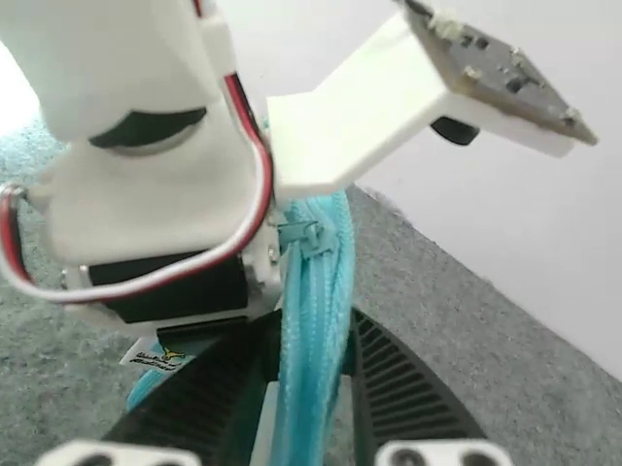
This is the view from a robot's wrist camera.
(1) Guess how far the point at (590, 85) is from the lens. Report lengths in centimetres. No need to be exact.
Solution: around 37 centimetres
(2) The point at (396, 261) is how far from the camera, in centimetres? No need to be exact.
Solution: around 44 centimetres
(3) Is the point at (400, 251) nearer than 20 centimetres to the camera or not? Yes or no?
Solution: no
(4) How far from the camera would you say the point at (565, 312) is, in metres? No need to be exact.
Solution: around 0.44 metres
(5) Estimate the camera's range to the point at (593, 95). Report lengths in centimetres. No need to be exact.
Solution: around 37 centimetres
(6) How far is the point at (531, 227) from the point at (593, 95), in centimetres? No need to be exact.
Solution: around 13 centimetres
